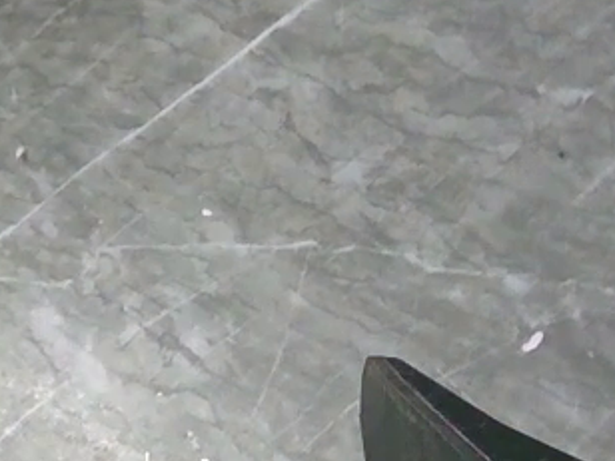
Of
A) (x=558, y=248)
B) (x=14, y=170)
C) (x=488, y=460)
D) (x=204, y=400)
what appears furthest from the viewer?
(x=14, y=170)

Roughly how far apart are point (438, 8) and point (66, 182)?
166mm

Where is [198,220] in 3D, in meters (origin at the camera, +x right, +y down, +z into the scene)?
(-0.044, -0.004, 0.342)

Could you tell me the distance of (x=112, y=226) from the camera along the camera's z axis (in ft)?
1.162

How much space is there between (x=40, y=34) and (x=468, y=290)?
0.729 ft

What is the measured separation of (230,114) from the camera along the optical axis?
0.348m

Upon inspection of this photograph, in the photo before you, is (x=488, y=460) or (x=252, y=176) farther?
(x=252, y=176)

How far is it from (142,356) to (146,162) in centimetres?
8.0

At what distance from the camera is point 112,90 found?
1.207ft

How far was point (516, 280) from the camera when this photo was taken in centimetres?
30.2

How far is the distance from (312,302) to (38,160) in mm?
142

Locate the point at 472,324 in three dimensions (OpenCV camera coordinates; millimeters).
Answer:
(54, 32, 303)

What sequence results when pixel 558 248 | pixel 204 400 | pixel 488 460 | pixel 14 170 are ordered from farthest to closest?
pixel 14 170, pixel 204 400, pixel 558 248, pixel 488 460

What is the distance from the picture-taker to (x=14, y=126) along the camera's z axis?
0.380 metres

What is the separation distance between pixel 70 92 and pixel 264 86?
3.59 inches

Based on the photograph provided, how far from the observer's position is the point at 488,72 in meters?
0.320

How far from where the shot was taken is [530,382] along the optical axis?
294 millimetres

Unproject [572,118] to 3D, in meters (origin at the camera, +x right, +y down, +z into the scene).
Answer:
(0.087, -0.037, 0.308)

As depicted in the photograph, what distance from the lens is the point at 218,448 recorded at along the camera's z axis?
1.052 ft

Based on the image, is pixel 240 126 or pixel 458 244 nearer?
pixel 458 244

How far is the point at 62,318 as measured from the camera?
353mm

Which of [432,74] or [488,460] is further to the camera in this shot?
[432,74]

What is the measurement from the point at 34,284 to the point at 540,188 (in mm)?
205
